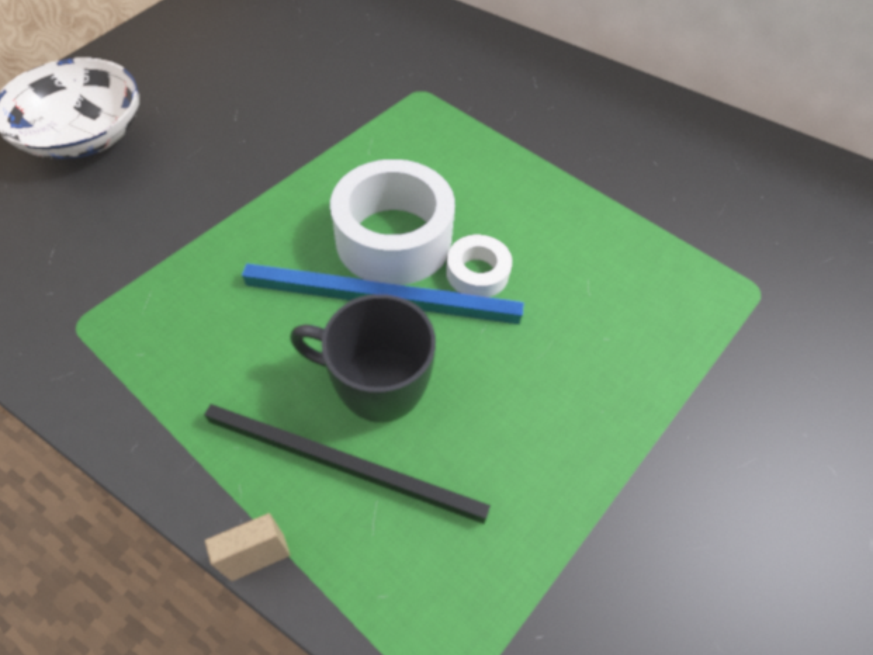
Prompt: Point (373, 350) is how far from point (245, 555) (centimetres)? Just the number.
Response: 18.5

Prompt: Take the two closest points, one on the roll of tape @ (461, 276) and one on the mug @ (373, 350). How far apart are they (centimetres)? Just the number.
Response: 7.4

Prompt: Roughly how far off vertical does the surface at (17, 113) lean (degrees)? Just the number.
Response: 37

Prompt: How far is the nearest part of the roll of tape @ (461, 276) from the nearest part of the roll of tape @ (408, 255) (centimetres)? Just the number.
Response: 0.4

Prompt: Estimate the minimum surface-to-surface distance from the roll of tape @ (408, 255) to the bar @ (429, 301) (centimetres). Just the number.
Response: 0.9

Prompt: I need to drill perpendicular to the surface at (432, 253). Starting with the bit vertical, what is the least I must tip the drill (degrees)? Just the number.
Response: 90

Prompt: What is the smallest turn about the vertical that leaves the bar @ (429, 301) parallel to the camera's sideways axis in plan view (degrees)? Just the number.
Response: 8

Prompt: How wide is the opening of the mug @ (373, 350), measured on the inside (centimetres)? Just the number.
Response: 7.4

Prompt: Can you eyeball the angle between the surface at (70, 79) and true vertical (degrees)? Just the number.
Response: 33

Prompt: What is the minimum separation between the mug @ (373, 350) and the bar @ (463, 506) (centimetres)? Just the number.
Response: 3.0

